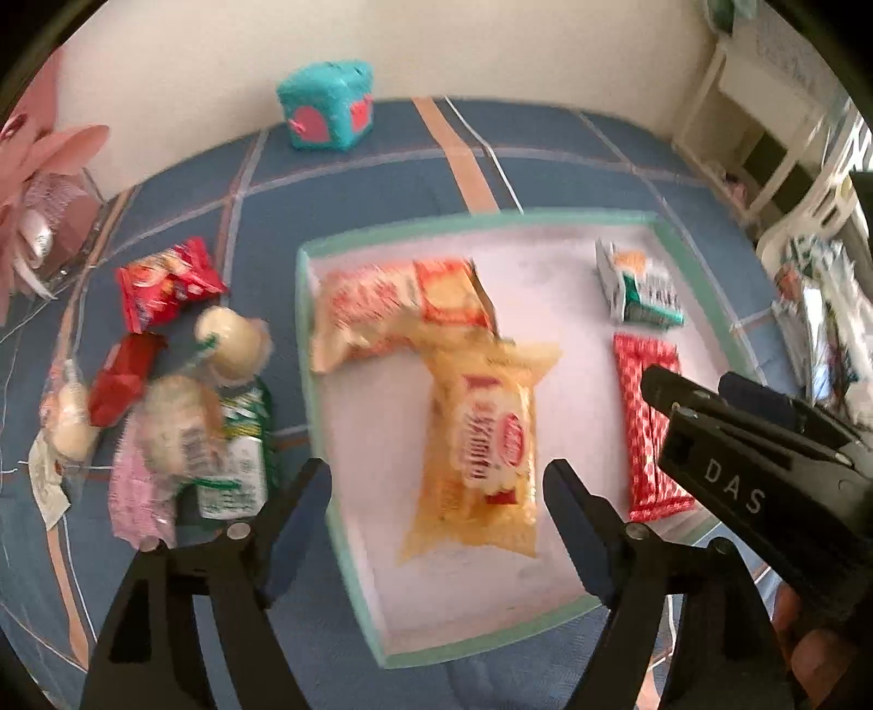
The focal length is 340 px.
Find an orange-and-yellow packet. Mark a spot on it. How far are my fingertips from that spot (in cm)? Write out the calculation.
Where the fingertips would meet: at (434, 463), depth ≈ 13.1 cm
Orange-and-yellow packet: at (365, 309), depth ≈ 15.6 cm
Forward = object depth - fingertip depth = 15.6 - 13.1 = 2.5 cm
Right of the fingertips ≈ -3.3 cm
Down from the fingertips ≈ -6.6 cm
Total distance = √(forward² + right² + down²) = √(2.5² + (-3.3)² + (-6.6)²) = 7.8 cm
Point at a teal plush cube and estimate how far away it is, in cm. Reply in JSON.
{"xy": [326, 99], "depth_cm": 20.9}
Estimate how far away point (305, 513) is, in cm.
8.4
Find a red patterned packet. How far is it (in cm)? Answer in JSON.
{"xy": [656, 496], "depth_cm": 15.2}
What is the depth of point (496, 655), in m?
0.130
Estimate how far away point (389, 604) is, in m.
0.139
